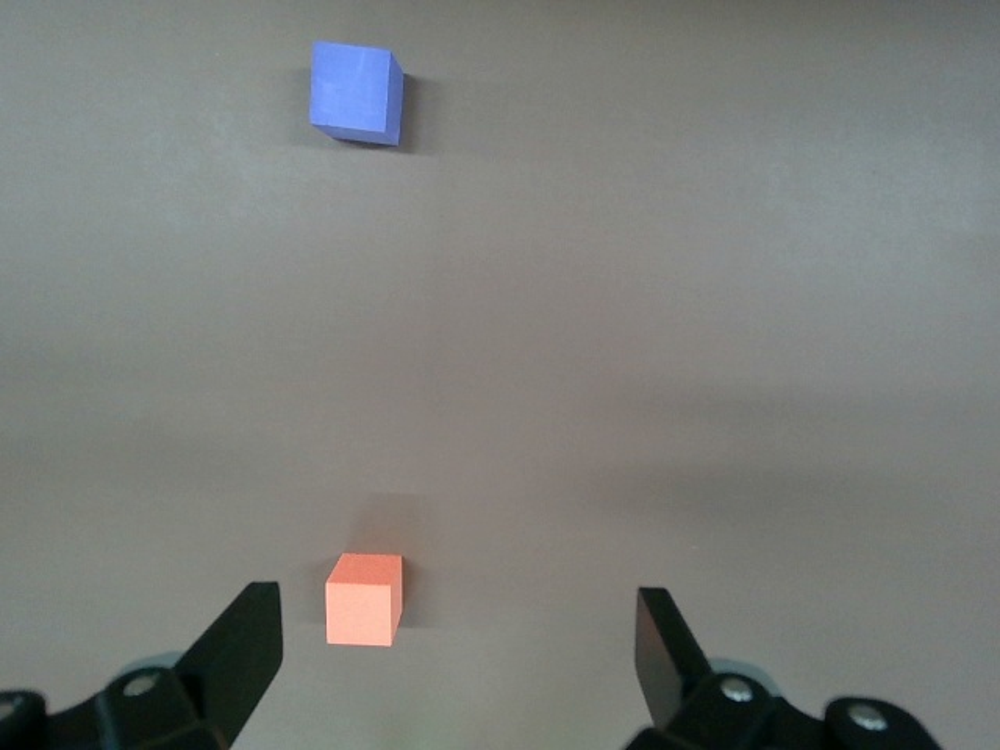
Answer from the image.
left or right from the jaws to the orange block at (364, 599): left
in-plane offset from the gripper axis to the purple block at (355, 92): 10 cm to the left and 24 cm up
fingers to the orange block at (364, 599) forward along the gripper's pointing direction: 37 cm
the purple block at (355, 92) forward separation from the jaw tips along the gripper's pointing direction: 33 cm
